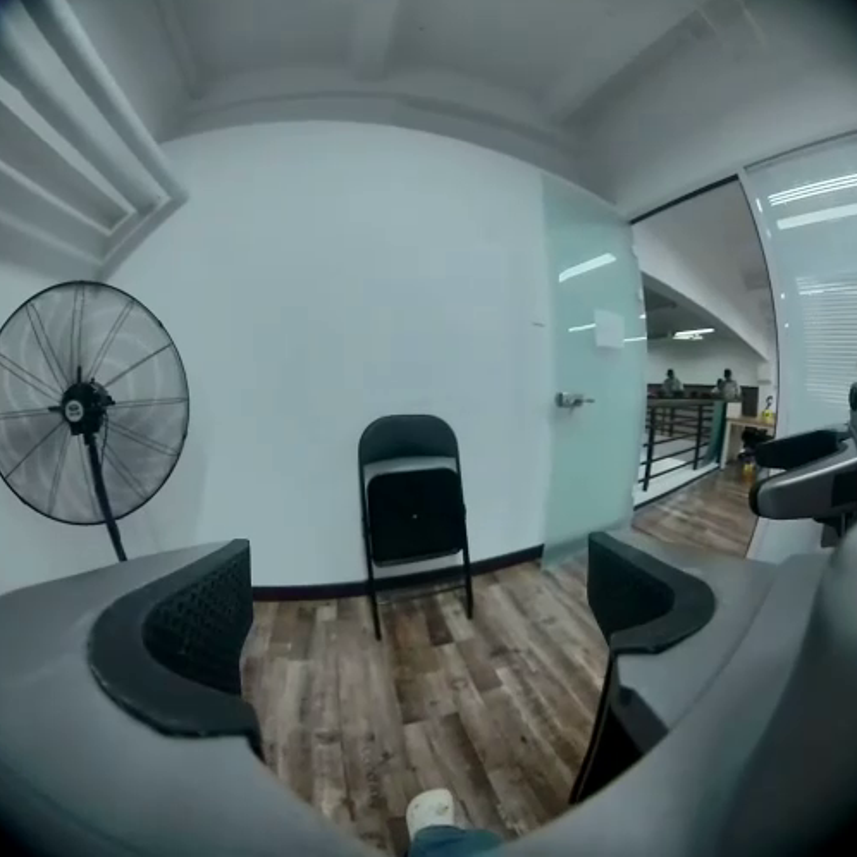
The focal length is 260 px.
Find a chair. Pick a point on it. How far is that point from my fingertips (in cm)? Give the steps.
Where the fingertips would meet: at (443, 536), depth ≈ 11.0 cm
Chair: at (413, 508), depth ≈ 108.4 cm
Ahead = object depth - fingertip depth = 108.4 - 11.0 = 97.4 cm
Right of the fingertips ≈ -5.9 cm
Down from the fingertips ≈ 34.1 cm
Straight-line distance = √(ahead² + right² + down²) = √(97.4² + (-5.9)² + 34.1²) = 103.4 cm
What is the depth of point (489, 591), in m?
1.23
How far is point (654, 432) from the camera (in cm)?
203.3
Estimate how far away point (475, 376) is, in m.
1.24
